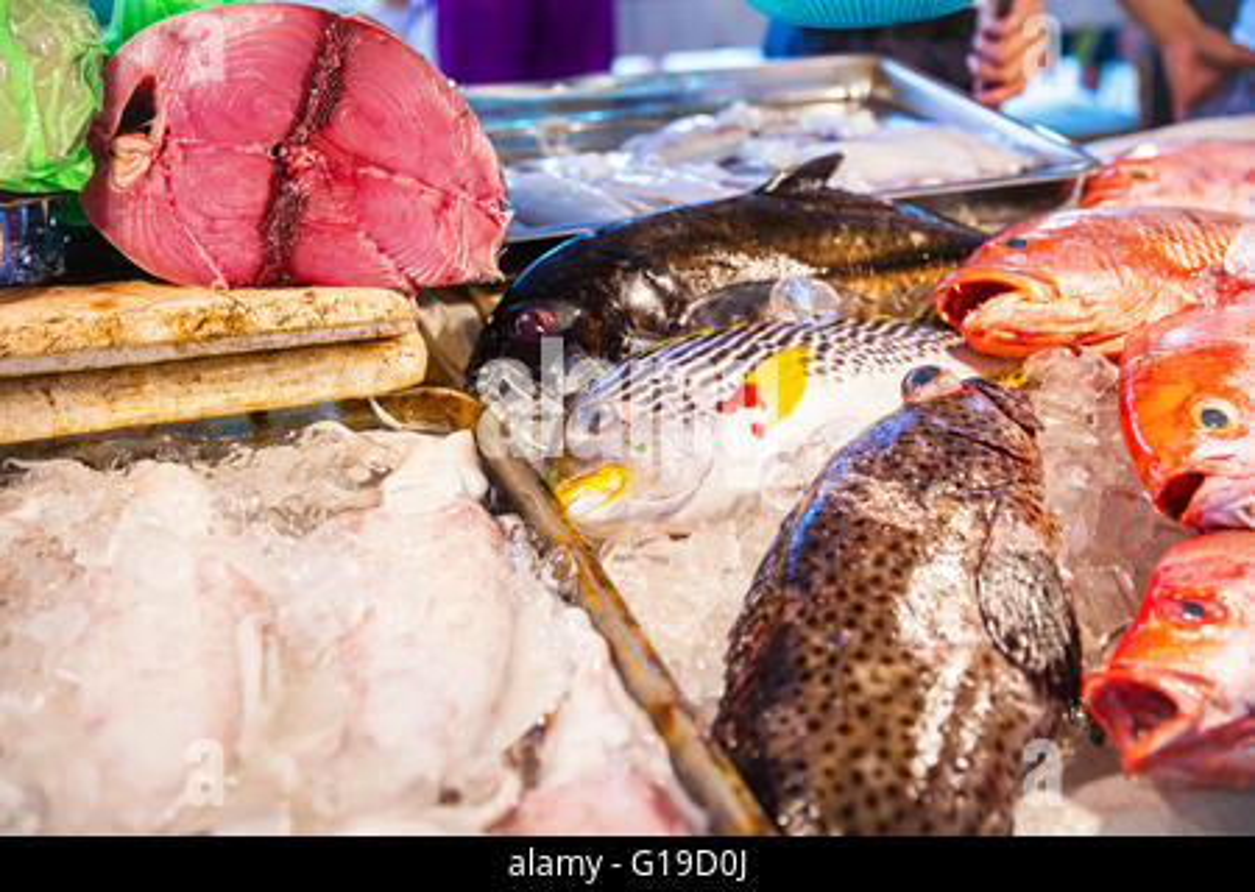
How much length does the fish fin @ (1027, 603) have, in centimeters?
The maximum extent of the fish fin @ (1027, 603) is roughly 9.5 cm.
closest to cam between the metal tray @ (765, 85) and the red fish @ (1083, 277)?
Of the metal tray @ (765, 85) and the red fish @ (1083, 277), the shallower in depth is the red fish.
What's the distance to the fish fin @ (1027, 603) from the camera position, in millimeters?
The fish fin @ (1027, 603) lies at roughly 717 mm from the camera.
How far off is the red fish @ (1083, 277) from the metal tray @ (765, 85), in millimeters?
The estimated distance from the red fish @ (1083, 277) to the metal tray @ (765, 85) is 705 mm.
